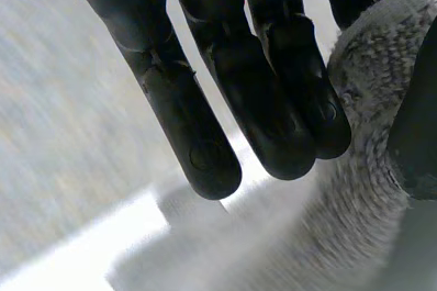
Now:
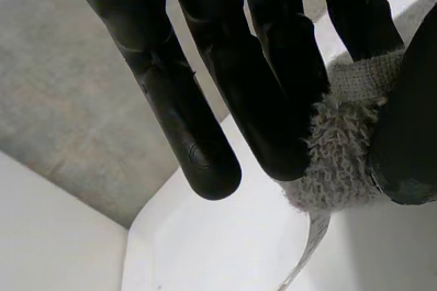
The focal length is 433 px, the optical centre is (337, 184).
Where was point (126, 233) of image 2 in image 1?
out of view
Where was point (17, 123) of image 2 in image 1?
out of view
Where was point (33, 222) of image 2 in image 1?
out of view
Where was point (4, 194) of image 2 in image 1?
out of view
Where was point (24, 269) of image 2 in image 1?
out of view
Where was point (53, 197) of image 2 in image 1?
out of view
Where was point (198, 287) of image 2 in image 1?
out of view
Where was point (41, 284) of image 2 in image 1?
out of view
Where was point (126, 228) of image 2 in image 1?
out of view
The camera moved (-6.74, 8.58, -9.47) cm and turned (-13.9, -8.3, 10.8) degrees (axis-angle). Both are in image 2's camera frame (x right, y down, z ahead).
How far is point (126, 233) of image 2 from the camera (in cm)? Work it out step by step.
Same point in image 1: out of view, so can't triangulate
Depth by eye ~ 68.9 cm
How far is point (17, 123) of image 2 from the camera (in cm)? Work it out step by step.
Same point in image 1: out of view, so can't triangulate
Depth by eye ~ 61.7 cm
